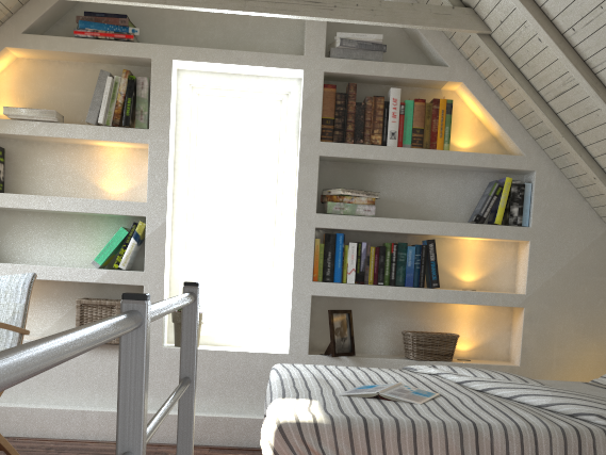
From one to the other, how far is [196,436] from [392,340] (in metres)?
1.09

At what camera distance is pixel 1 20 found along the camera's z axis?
4.45 m

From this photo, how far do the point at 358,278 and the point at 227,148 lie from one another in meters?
0.96

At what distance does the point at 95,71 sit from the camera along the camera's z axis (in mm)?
4695

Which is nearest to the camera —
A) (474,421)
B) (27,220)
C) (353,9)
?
(474,421)

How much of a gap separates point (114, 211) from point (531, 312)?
205 cm

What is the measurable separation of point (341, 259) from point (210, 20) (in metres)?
1.30

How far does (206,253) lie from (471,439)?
2.48 m

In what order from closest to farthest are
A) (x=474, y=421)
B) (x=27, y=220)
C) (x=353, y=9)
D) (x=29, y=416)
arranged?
(x=474, y=421), (x=353, y=9), (x=29, y=416), (x=27, y=220)

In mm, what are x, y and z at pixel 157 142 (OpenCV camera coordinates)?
(-672, -383, 4489)

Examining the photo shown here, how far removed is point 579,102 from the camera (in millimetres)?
3759

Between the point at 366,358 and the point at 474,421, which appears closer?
the point at 474,421

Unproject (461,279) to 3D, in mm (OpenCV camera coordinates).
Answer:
(799, 261, 4707)

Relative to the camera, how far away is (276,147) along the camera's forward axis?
481 cm

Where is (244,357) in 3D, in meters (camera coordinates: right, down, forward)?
(-0.28, 0.62, 4.46)

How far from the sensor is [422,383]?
340 cm

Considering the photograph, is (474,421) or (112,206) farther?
(112,206)

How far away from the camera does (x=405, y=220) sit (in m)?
4.51

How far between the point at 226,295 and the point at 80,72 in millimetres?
1265

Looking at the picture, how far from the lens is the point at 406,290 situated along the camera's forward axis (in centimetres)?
449

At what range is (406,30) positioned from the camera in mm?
4706

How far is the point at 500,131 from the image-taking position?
4.60 metres

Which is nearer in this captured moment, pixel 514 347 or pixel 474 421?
pixel 474 421
